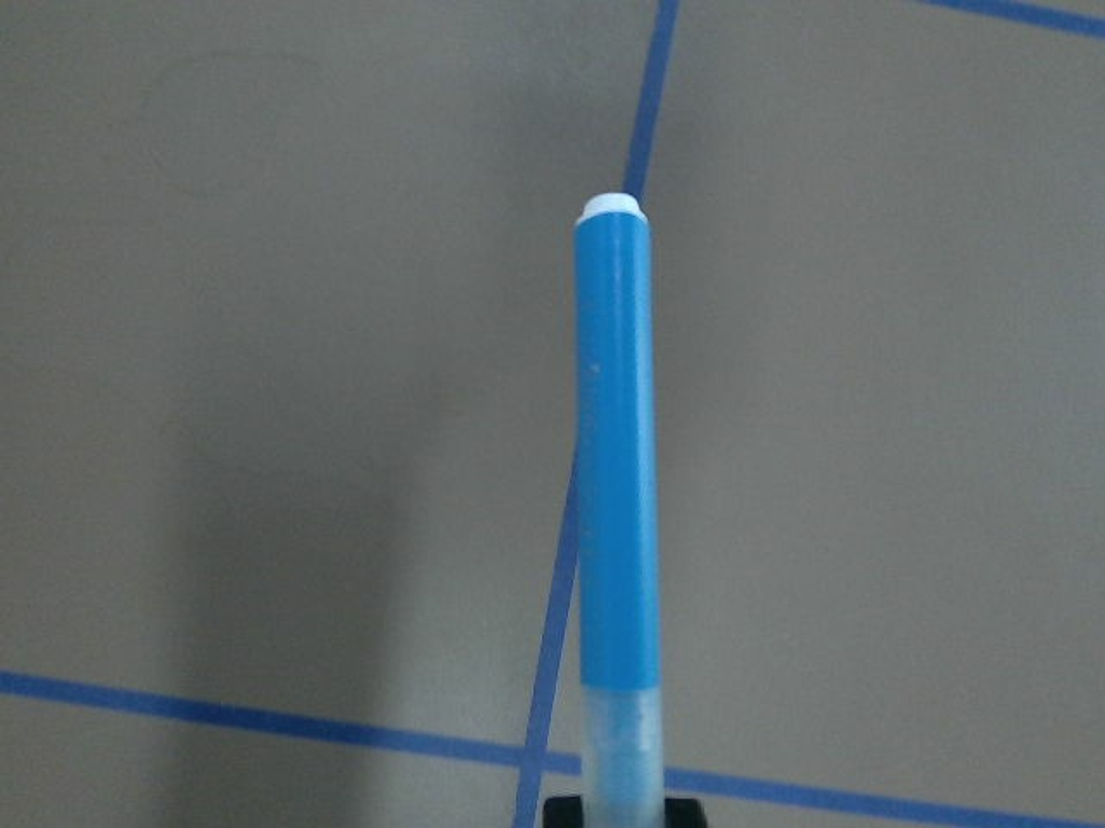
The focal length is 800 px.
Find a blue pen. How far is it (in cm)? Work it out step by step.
Position in the image: (615, 452)
Opposite edges: (579, 511), (655, 510)
Apparent size = √((655 − 579)² + (511 − 510)²) = 76 px
Real size ≈ 1.4 cm
Depth = focal length × real size / apparent size = 800 × 1.4 / 76 = 14.7 cm
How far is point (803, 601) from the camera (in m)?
0.375
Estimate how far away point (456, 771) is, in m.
0.366
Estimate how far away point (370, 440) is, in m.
0.369
